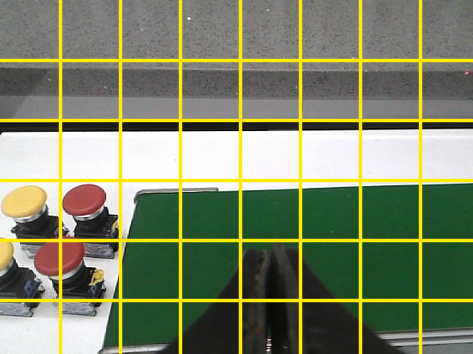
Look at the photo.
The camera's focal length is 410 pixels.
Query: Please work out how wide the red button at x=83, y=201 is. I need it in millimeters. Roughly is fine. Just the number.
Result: 38
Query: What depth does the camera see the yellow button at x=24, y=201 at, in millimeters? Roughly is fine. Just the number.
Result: 373
